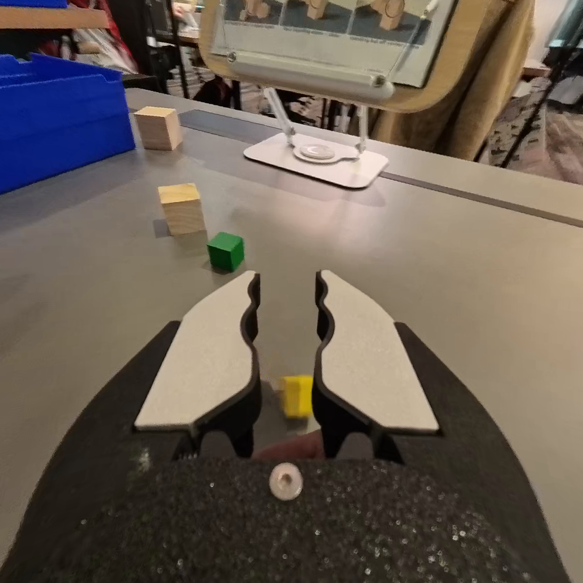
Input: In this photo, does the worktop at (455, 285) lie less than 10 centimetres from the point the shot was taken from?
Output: No.
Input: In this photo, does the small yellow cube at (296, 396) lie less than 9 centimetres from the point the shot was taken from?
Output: No.
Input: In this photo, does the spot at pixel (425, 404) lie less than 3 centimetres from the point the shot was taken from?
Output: No.
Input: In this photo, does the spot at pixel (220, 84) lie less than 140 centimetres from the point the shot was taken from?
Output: No.
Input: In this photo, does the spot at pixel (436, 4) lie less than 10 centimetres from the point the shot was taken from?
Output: No.
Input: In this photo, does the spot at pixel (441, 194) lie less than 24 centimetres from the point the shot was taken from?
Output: No.
